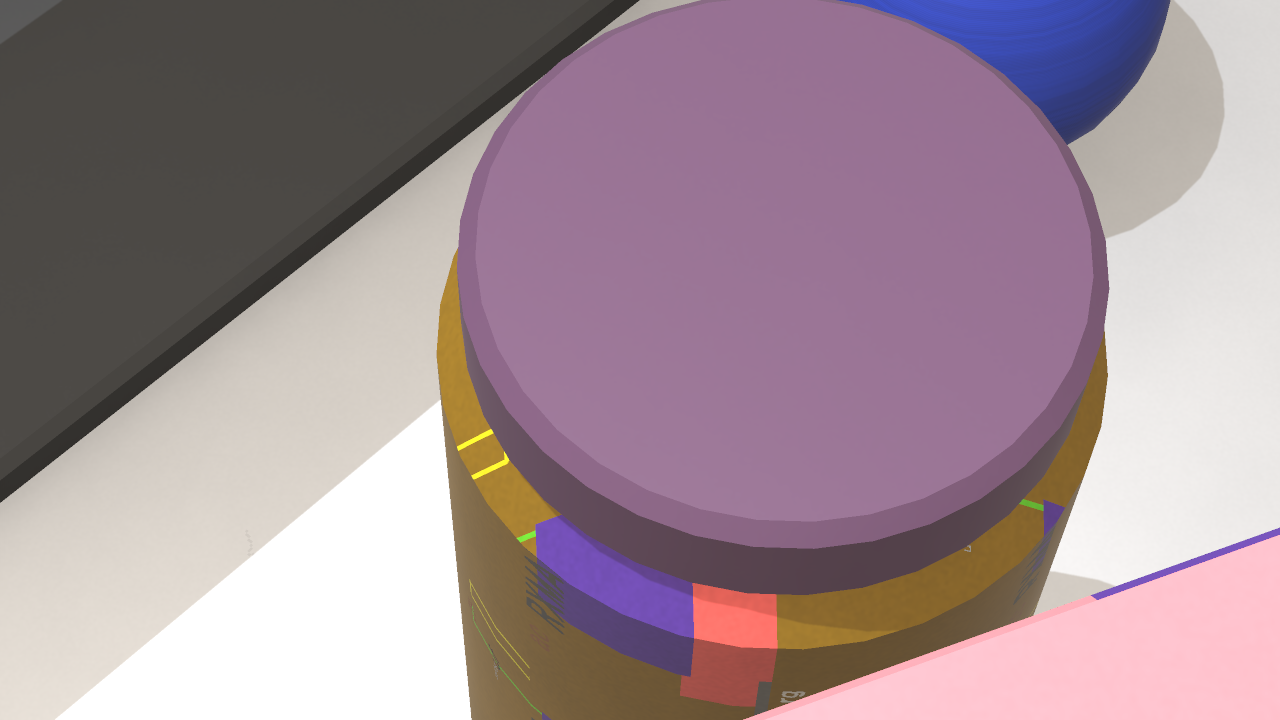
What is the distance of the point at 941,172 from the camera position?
28.0cm

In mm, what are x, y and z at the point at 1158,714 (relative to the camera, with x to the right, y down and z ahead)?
(36, 24, 181)

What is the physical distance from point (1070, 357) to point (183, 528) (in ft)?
0.642

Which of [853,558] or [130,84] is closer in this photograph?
[853,558]

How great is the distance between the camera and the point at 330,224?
44.4 cm

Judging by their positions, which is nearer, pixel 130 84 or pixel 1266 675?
pixel 1266 675

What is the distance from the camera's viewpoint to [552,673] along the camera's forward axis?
0.303 m

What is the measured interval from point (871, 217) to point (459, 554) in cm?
7.2

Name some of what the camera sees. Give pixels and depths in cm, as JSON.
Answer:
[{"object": "jar", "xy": [761, 363], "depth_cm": 26.8}]

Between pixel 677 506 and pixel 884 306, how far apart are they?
3.2cm

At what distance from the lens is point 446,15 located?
0.462 m

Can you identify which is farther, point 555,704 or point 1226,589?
point 555,704

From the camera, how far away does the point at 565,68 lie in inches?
11.26

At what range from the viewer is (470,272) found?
0.898 feet

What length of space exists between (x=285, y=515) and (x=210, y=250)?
47 mm

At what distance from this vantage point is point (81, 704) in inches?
16.05

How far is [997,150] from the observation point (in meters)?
0.282

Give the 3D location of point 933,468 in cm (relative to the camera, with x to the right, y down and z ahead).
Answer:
(2.9, 1.1, 26.3)
